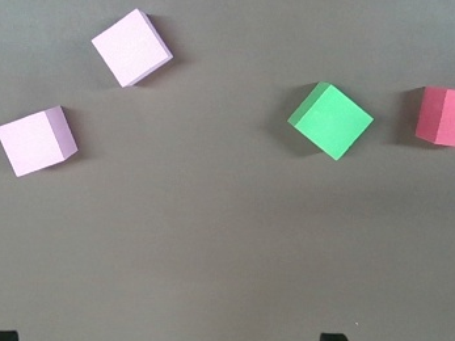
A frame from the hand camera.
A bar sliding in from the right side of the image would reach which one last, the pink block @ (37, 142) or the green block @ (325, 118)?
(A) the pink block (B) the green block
A
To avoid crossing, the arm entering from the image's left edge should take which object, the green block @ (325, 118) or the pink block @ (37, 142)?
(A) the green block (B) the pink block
B
